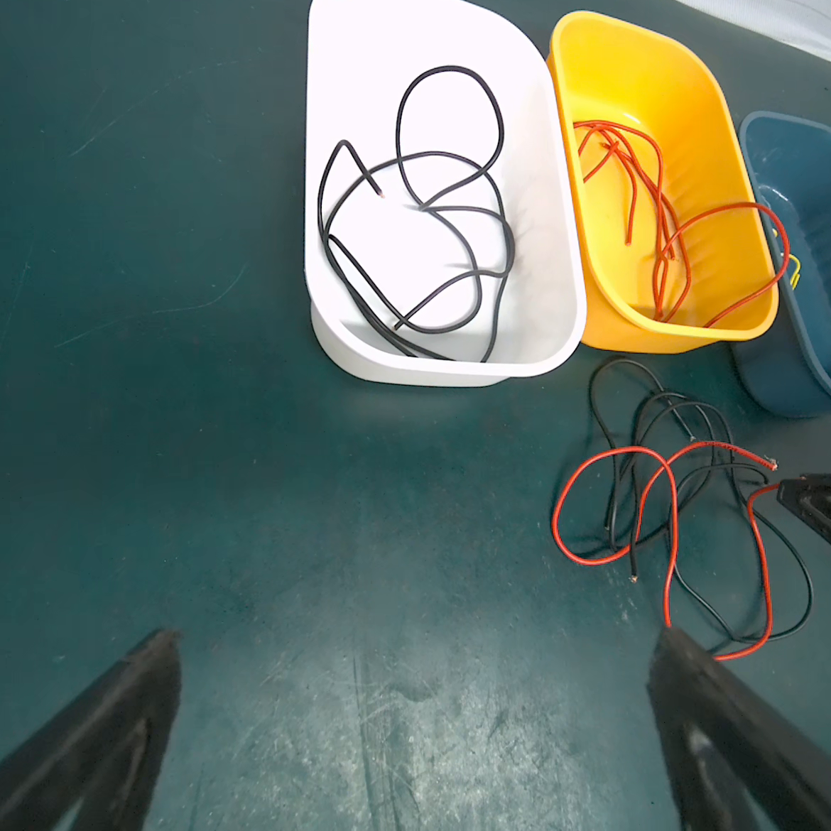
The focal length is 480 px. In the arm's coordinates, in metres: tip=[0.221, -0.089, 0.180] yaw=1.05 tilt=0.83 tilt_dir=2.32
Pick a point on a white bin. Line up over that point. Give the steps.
White bin: pixel (385, 30)
Where the gripper would land: (305, 597)
Offset right in the image ~ 0.026 m
Offset up in the image ~ 0.335 m
Image right, in the arm's axes = (cos(yaw), sin(yaw)) = (cos(1.05), sin(1.05)) = (0.498, 0.867)
Image up, in the arm's axes = (-sin(yaw), cos(yaw)) = (-0.867, 0.498)
Move = offset right * image right + offset up * image up = 0.026 * (0.498, 0.867) + 0.335 * (-0.867, 0.498) = (-0.277, 0.189) m
Goal = tip + move = (0.221, -0.089) + (-0.277, 0.189) = (-0.056, 0.100) m
Length of the move = sqrt((-0.277)**2 + 0.189**2) = 0.335 m
Lined up to begin with (within 0.02 m)? 0.335 >= 0.02, so no
